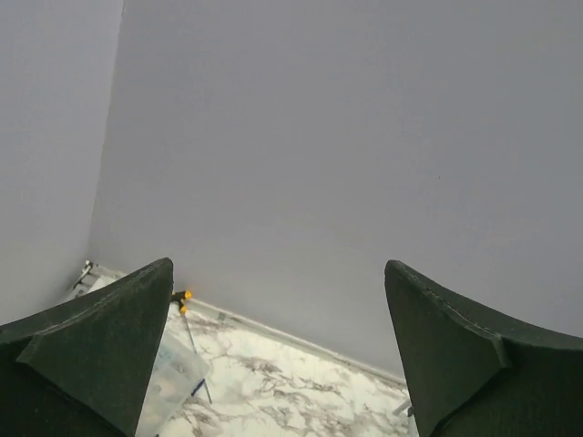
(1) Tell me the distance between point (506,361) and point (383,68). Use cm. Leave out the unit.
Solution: 56.4
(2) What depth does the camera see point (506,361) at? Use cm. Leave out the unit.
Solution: 6.5
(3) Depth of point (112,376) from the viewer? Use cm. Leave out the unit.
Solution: 10.0
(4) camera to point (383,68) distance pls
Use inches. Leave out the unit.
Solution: 21.8
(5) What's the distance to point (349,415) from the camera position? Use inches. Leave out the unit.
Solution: 29.9
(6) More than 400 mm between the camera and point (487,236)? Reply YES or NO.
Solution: YES.
